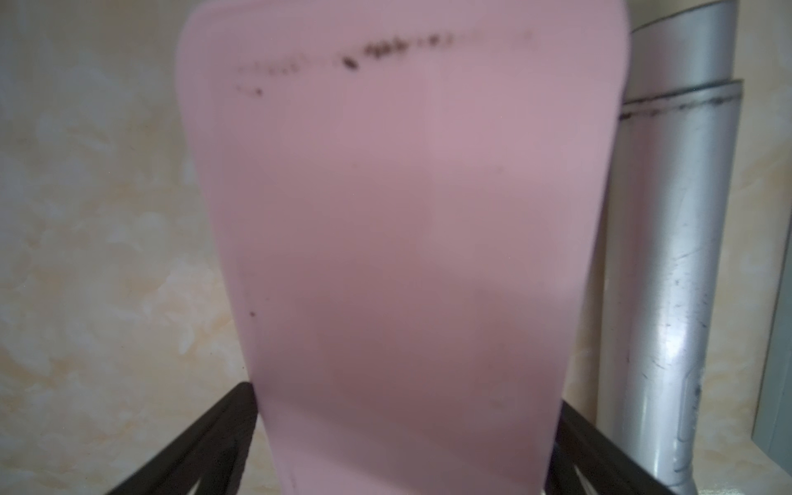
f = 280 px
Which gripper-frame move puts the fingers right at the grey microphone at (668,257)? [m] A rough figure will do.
Go 0.10 m right, 0.04 m up and 0.02 m forward.

